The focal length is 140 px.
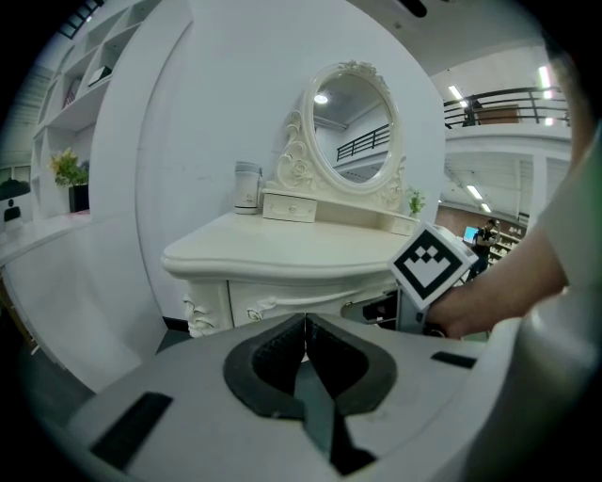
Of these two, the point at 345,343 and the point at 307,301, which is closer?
the point at 345,343

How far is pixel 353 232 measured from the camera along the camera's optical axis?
0.45 meters

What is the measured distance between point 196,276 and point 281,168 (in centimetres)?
47.7

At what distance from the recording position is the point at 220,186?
0.49 m

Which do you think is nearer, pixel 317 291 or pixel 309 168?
pixel 317 291

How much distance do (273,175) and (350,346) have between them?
22.57 inches

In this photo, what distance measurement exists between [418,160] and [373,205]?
474 mm

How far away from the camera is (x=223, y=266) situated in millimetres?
150

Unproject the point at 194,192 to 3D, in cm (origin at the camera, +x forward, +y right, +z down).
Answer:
(47.2, -43.2, -19.8)

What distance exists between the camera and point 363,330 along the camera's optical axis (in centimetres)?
7.3

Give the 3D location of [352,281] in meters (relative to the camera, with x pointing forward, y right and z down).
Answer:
(0.207, 0.078, 0.061)

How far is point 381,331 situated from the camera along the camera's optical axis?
0.07 m

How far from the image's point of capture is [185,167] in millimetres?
431

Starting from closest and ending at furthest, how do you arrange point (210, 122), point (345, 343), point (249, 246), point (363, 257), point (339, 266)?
point (345, 343) → point (339, 266) → point (249, 246) → point (363, 257) → point (210, 122)

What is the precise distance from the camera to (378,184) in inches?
24.01

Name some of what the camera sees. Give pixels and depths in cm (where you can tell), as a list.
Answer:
- oval mirror (348, 123)
- small box drawer (290, 205): 43.2 cm
- jar (247, 187): 44.3 cm

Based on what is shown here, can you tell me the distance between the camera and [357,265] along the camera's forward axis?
0.632 feet

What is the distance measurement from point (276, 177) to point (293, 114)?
0.26m
